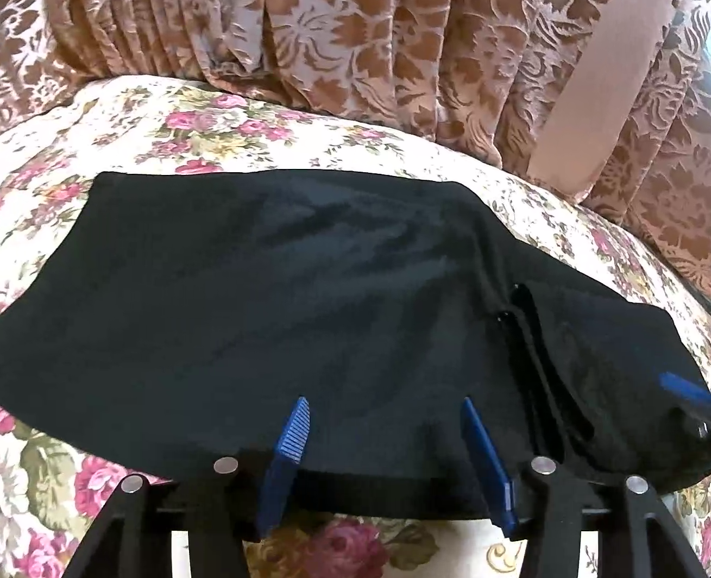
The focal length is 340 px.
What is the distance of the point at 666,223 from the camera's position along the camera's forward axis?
1.400ft

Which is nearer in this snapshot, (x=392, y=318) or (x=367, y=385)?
(x=367, y=385)

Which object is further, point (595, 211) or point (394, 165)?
point (595, 211)

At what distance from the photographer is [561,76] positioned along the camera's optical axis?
0.342 metres

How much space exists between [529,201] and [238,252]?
37.3cm

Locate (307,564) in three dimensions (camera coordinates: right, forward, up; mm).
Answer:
(-23, 100, -109)

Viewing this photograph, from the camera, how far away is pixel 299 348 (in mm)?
159

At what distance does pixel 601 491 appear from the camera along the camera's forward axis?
0.056 metres

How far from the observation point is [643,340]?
0.197 meters

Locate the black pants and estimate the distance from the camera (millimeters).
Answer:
(277, 303), 170 millimeters

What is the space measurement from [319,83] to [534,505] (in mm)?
489

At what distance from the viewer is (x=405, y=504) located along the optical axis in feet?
0.406

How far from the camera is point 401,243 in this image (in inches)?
8.34

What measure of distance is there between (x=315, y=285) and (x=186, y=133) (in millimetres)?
287

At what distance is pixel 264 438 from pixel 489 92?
0.448 meters

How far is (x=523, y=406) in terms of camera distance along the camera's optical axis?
0.163 metres

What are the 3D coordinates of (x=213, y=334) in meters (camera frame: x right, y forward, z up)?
(-0.069, 0.151, -0.021)

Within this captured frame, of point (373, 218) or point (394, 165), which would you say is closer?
point (373, 218)

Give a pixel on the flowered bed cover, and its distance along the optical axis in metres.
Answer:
[359,553], 0.106 metres
